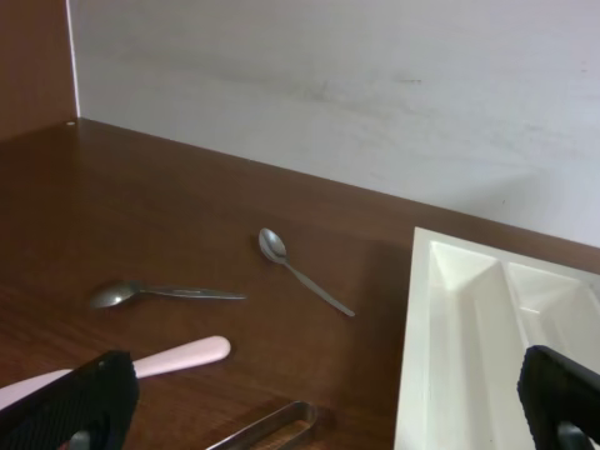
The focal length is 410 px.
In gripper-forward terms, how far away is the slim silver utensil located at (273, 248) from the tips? ~12.1 in
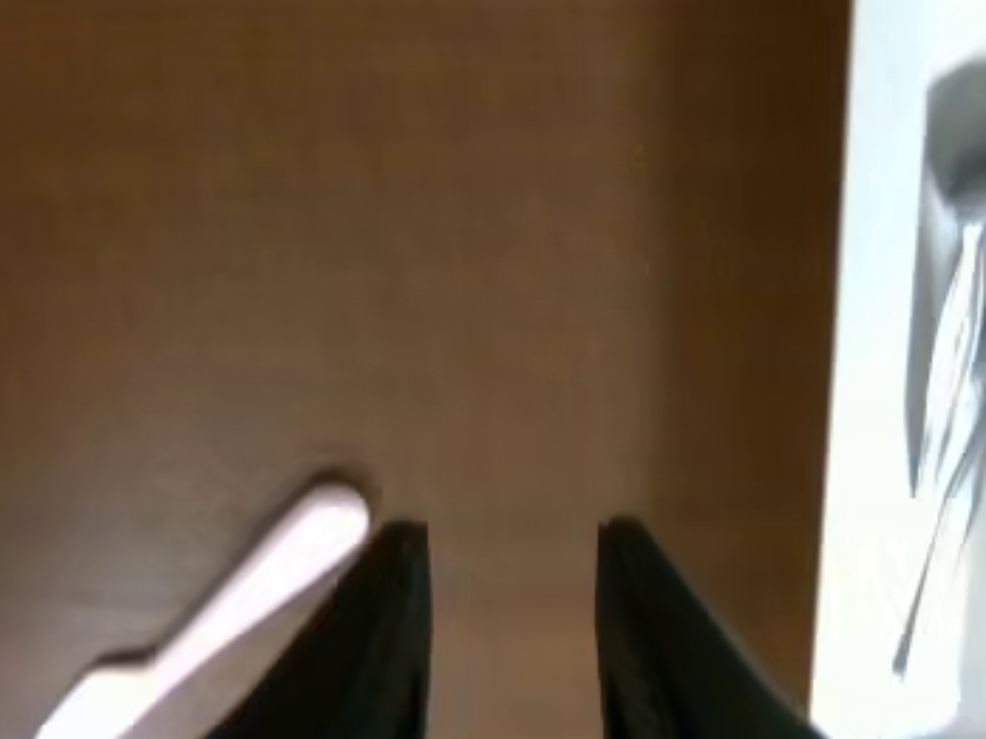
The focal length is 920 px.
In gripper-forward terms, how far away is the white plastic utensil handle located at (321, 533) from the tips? ~5.7 in
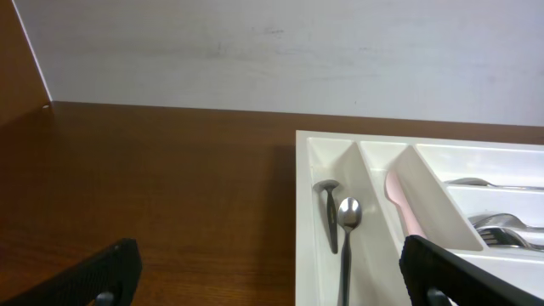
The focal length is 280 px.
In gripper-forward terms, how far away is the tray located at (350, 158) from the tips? ~11.8 in
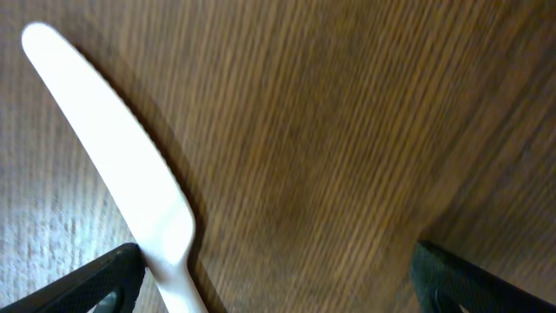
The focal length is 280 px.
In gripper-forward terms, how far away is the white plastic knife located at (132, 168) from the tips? ~0.3 in
